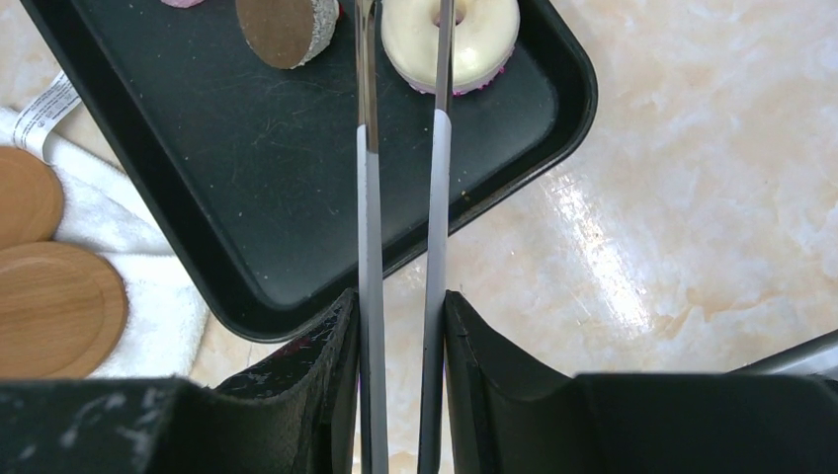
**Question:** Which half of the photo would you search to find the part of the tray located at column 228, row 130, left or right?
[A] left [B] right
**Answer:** A

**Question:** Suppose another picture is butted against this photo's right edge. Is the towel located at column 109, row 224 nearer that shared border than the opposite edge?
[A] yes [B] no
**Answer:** B

